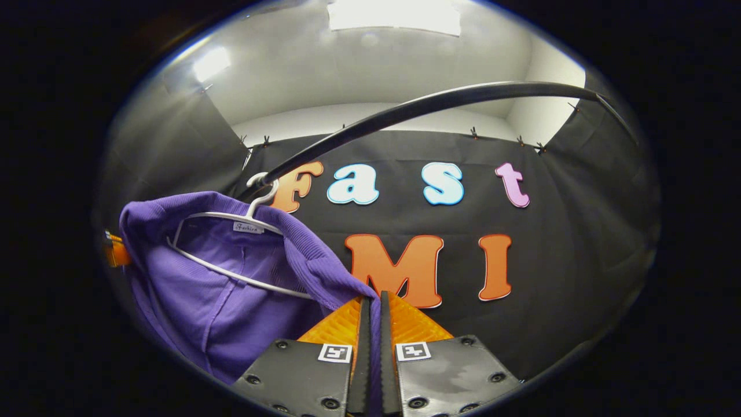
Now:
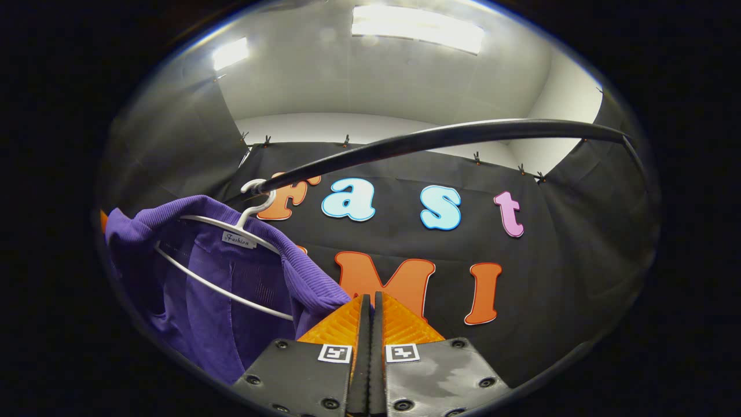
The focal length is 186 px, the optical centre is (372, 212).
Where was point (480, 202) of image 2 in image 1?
[481, 175]
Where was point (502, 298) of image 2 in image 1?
[514, 271]
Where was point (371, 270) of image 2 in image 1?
[381, 250]
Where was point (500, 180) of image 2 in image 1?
[500, 153]
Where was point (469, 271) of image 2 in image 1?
[478, 245]
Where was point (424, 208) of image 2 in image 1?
[426, 185]
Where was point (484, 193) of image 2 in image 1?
[485, 166]
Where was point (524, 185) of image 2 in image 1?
[524, 156]
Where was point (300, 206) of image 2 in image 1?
[306, 197]
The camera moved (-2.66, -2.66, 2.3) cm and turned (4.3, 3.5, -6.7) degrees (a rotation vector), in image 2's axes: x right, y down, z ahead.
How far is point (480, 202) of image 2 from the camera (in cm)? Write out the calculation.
Same point in image 1: (481, 175)
Lens distortion: too large to triangulate
Depth ≈ 82.8 cm
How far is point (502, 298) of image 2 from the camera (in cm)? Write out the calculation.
Same point in image 1: (514, 271)
Lens distortion: too large to triangulate
Depth ≈ 57.0 cm
